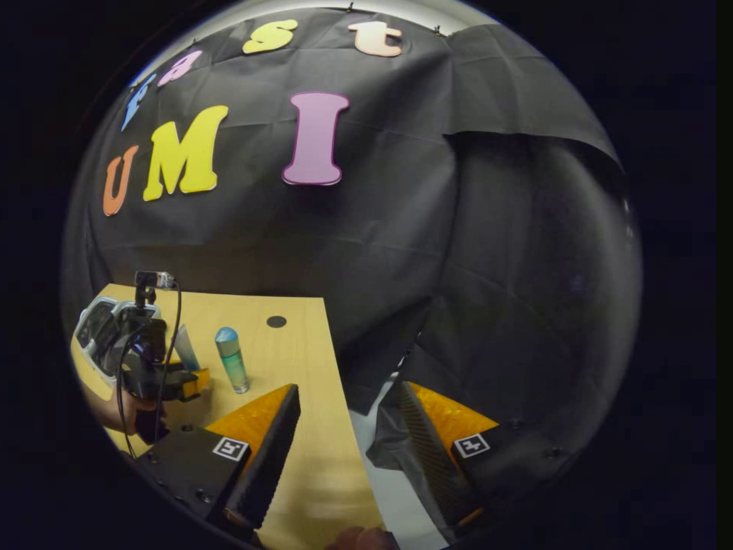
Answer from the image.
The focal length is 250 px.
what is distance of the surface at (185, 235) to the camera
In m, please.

The camera is 0.642 m from the surface at (185, 235).

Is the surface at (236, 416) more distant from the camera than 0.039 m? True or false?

True

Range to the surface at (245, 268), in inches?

The surface at (245, 268) sits about 29.1 in away.

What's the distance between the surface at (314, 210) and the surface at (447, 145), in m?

That's roughly 0.528 m.

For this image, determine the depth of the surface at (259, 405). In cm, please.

Close to 10.2 cm.

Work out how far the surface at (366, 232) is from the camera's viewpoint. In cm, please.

About 80.0 cm from the camera.

